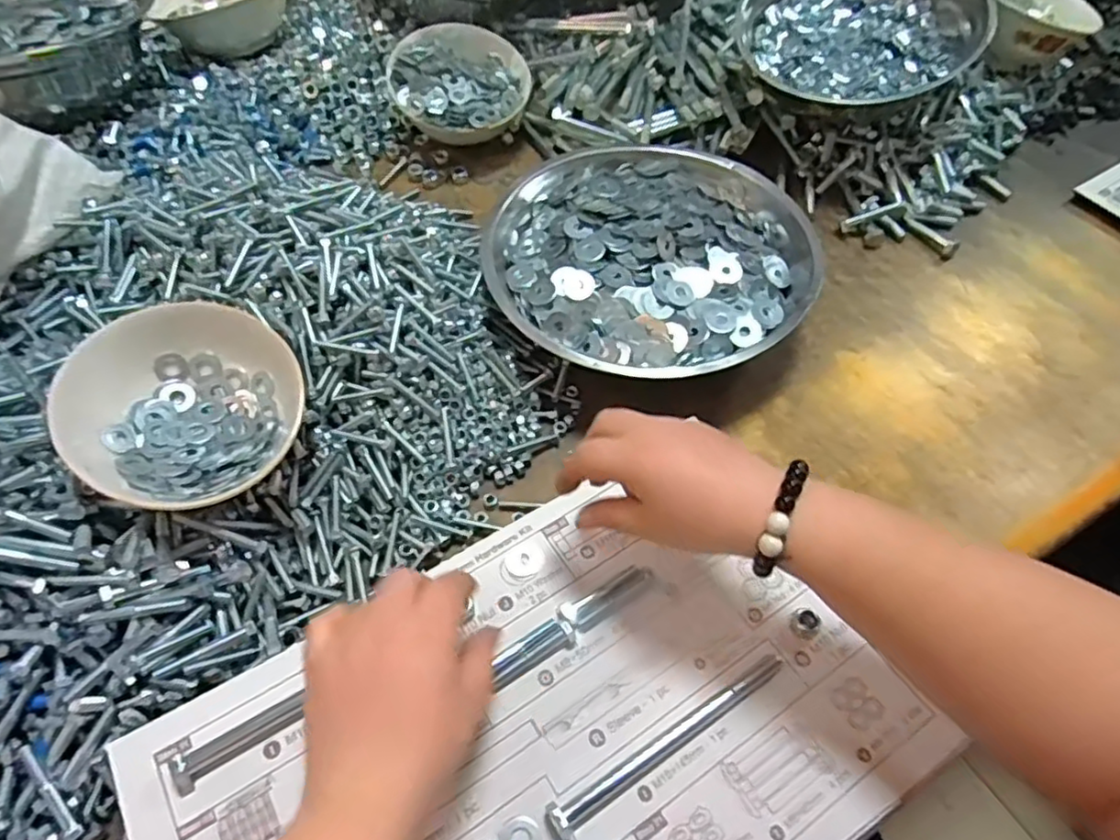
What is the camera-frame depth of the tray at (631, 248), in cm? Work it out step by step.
Edges: (480, 266), (825, 266)
True size across the line of sight ≈ 28.1 cm
Size in the image = 825 − 480 = 345 px
Focal length ≈ 670 px
Depth = focal length × true size ÷ size in the image = 670 × 28.1 ÷ 345 = 54.6 cm
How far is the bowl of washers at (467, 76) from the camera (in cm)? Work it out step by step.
Edges: (386, 84), (532, 84)
True size across the line of sight ≈ 14.6 cm
Size in the image = 532 − 386 = 146 px
Depth = focal length × true size ÷ size in the image = 670 × 14.6 ÷ 146 = 67.0 cm
